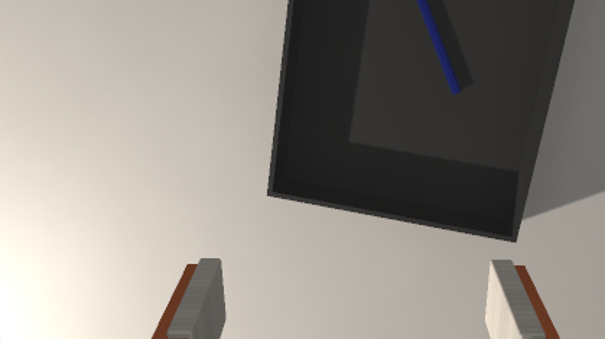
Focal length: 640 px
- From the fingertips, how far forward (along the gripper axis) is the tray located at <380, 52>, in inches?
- Approx. 12.9 in.
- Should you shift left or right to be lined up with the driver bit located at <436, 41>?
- Right, that's it.
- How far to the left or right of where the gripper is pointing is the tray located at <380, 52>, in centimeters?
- 1.8 cm to the right or so.
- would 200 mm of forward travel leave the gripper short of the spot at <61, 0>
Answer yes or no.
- Yes
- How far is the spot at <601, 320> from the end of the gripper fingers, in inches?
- Something like 15.9 in.
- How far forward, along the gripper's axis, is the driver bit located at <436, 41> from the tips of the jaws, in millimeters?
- Looks like 317 mm.
